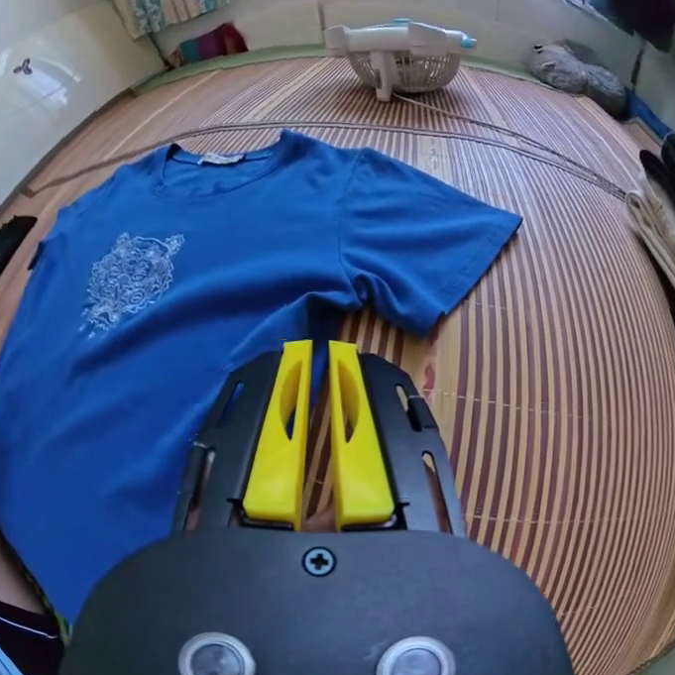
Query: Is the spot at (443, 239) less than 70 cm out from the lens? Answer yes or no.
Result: yes
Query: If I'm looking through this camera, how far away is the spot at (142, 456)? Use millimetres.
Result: Roughly 274 mm.
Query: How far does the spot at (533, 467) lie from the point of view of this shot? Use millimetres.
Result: Its depth is about 242 mm.
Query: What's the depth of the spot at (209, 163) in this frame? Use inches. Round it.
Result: The camera is 20 in from the spot at (209, 163).
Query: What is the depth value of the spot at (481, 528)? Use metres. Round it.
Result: About 0.22 m from the camera.
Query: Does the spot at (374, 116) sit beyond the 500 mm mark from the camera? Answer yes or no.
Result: yes
